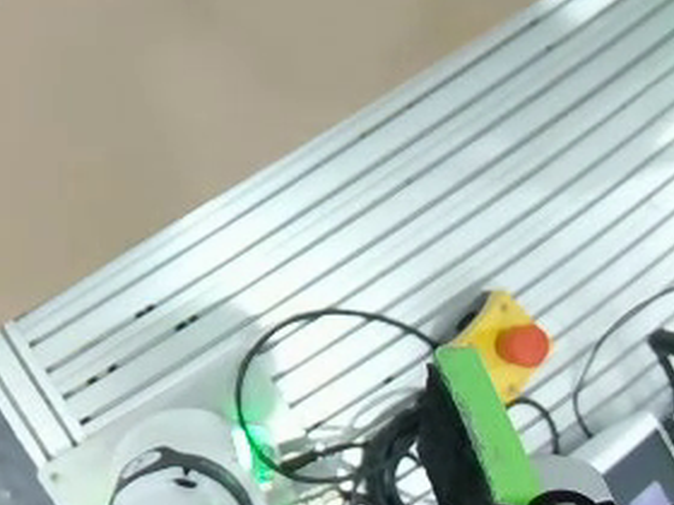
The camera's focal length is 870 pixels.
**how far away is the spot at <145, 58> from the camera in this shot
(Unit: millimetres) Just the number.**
657

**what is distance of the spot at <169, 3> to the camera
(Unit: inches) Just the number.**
25.8

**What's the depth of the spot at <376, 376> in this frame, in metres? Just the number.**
0.836

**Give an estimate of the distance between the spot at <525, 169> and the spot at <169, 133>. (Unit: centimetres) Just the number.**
36.3

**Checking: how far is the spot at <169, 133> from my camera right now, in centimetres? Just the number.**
66.2

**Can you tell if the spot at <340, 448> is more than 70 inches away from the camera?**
no

